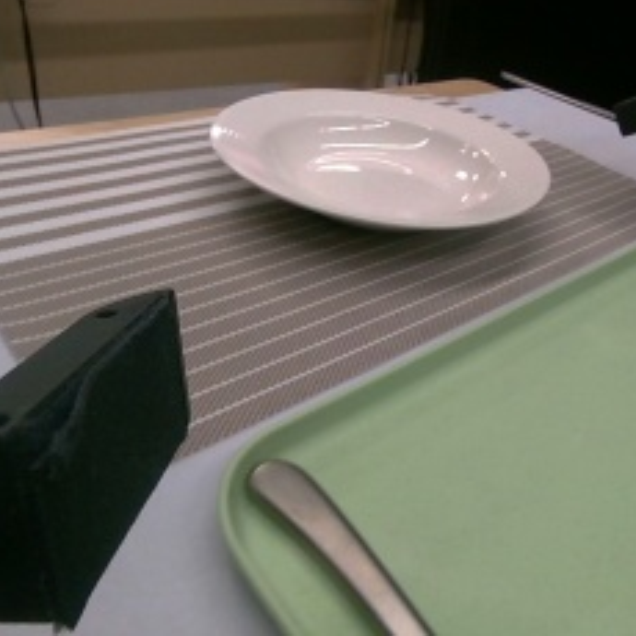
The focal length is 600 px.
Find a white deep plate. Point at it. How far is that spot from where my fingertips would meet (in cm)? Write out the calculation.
Where the fingertips would meet: at (456, 315), depth ≈ 11.2 cm
White deep plate: at (385, 159), depth ≈ 43.9 cm
Forward = object depth − fingertip depth = 43.9 − 11.2 = 32.7 cm
Right of the fingertips ≈ -2.3 cm
Down from the fingertips ≈ -10.8 cm
Total distance = √(forward² + right² + down²) = √(32.7² + (-2.3)² + (-10.8)²) = 34.5 cm
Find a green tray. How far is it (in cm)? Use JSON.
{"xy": [551, 477], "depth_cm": 22.3}
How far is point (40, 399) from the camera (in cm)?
6.1
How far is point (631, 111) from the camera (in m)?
0.419
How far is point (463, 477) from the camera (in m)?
0.216
